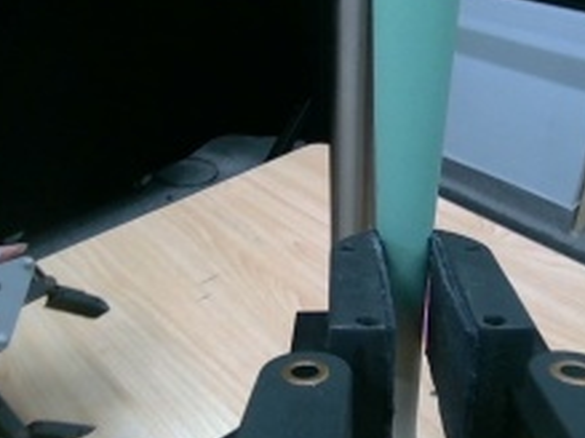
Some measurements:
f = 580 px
So how far away from us is the surface at (375,343) in this picture?
[a] 0.338 m [b] 0.074 m [c] 0.159 m [d] 0.035 m
Answer: b
How far back from the lens is the surface at (514,204)?
[a] 1.615 m [b] 0.859 m [c] 0.457 m
Answer: a
how far is the surface at (447,361) from the surface at (420,158) in real life
[a] 0.031 m [b] 0.009 m [c] 0.017 m
Answer: a
Is the camera closer to the surface at (199,385) than to the surface at (420,158)?
[a] No [b] Yes
Answer: a
